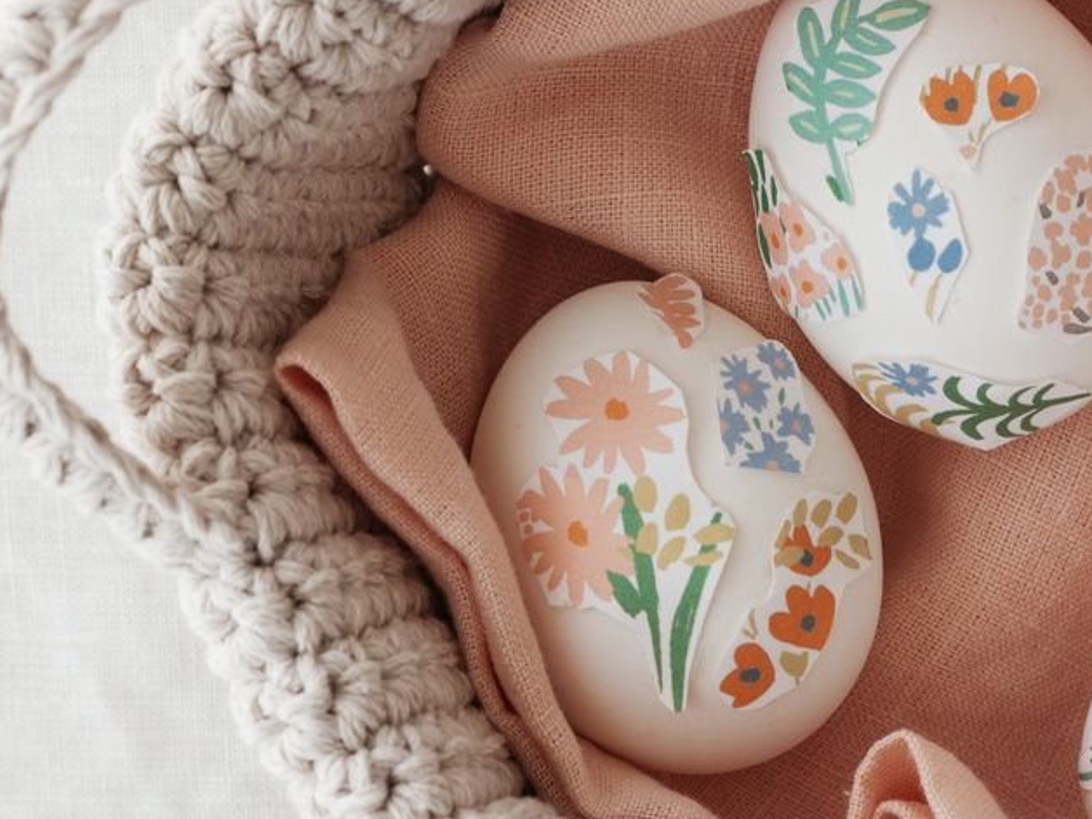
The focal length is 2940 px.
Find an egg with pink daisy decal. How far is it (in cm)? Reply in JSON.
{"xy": [680, 527], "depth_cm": 33.6}
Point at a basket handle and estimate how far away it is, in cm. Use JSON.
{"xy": [21, 106], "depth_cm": 29.2}
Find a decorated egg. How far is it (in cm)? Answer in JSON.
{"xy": [952, 193], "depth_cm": 33.3}
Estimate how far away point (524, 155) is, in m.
0.35
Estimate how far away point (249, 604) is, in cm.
31.7
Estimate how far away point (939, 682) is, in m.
0.37
